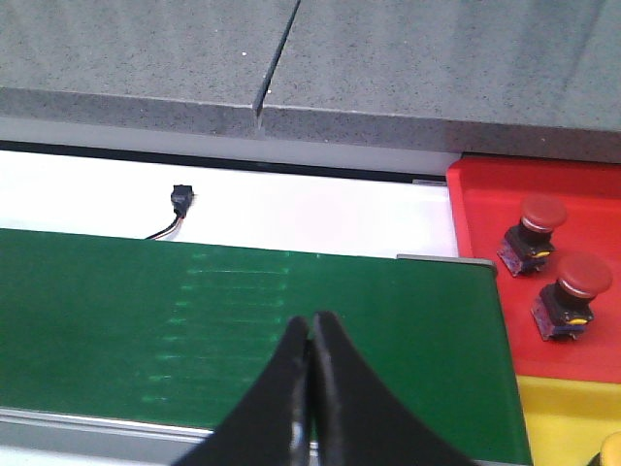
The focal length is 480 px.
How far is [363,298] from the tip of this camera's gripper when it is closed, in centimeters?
24.5

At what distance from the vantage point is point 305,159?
0.555 meters

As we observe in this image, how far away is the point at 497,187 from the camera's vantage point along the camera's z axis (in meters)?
0.532

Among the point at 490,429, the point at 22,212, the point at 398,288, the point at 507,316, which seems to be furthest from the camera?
the point at 22,212

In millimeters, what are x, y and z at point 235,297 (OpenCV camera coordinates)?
(-54, 57, 358)

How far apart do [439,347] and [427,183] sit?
0.263 meters

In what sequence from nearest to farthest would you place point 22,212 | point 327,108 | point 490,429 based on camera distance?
point 490,429, point 327,108, point 22,212

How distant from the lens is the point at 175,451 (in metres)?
0.317

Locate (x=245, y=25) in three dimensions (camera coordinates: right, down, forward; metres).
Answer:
(-0.079, -0.253, 0.620)

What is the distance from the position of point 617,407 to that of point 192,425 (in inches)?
11.99

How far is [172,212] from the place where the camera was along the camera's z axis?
0.519 meters

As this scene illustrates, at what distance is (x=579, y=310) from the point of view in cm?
37.8

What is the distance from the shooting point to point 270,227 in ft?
1.653

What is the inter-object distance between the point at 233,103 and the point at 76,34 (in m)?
0.265

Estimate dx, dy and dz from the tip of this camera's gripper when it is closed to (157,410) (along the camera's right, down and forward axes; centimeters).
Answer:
(-9.7, 8.6, 18.5)

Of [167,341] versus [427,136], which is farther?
[427,136]

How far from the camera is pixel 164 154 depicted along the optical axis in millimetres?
577

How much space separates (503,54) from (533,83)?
0.215 ft

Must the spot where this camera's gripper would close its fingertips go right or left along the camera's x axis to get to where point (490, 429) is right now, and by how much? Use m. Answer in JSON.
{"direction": "right", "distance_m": 0.108}

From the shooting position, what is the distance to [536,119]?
473 millimetres

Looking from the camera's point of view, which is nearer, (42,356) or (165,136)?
(42,356)

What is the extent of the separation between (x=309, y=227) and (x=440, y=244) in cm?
13.6

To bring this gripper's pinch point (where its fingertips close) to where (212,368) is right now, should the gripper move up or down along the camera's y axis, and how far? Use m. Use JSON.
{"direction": "down", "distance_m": 0.066}

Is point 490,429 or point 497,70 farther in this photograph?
point 497,70

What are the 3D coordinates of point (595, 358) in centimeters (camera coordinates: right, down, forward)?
(23.6, 11.2, 39.5)

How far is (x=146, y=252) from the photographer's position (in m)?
0.388

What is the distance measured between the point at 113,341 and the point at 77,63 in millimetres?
365
